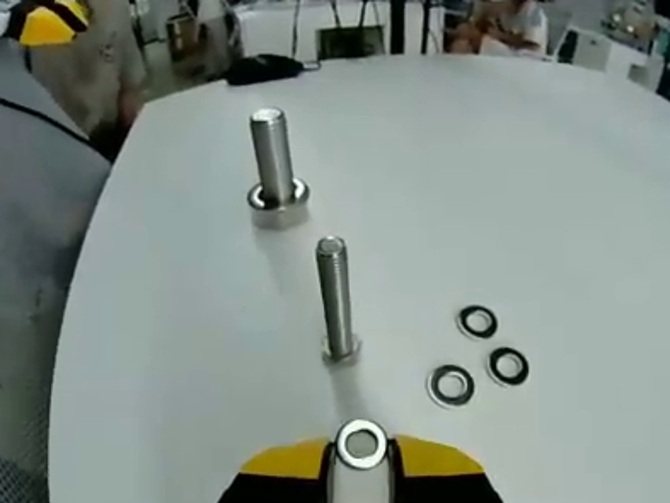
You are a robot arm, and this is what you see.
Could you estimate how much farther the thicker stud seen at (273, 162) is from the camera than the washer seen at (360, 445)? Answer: about 7.1 cm
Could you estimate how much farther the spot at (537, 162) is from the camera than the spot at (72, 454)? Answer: about 15.7 cm
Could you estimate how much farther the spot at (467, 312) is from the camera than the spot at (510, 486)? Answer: about 6.1 cm
